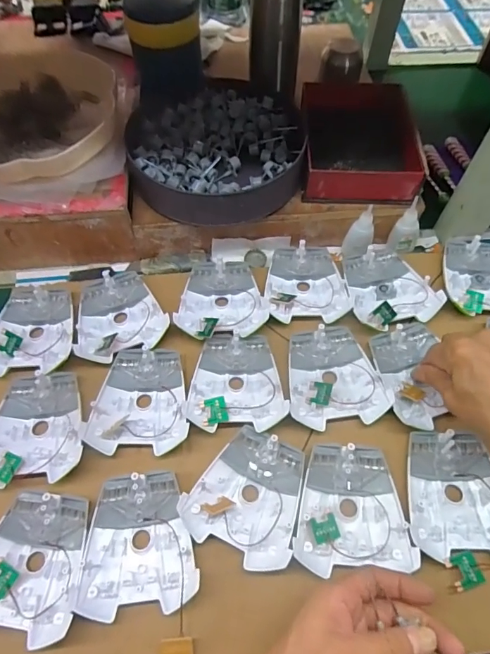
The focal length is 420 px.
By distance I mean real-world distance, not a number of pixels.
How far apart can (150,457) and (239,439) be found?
88 millimetres

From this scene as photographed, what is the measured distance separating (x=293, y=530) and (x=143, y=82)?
55.2 centimetres

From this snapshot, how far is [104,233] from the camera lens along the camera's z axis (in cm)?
49.9

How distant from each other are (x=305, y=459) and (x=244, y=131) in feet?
1.32

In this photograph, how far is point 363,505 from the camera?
0.39 m

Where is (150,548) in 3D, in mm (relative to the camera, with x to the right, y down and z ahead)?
(-83, 194, 370)

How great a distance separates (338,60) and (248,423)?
1.658 feet

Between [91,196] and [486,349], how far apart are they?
422 millimetres

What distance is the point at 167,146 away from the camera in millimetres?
514

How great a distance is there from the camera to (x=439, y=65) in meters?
0.79

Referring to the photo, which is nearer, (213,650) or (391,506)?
(213,650)

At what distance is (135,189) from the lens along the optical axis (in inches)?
20.29

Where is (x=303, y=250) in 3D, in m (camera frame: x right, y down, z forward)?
(0.073, -0.094, 0.524)

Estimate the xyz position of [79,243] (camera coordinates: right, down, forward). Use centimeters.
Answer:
(-19.7, -10.0, 50.7)

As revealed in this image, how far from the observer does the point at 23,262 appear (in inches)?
20.45

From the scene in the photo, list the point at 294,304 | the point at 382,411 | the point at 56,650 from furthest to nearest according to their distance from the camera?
the point at 294,304
the point at 382,411
the point at 56,650

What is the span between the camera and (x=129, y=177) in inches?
19.99

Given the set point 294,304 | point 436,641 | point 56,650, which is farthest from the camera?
point 294,304

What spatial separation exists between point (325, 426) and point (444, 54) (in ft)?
2.50

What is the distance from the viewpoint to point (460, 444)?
0.41m

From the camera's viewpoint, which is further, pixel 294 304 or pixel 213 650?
pixel 294 304

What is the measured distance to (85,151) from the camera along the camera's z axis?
1.518 ft

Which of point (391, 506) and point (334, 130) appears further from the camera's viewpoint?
point (334, 130)
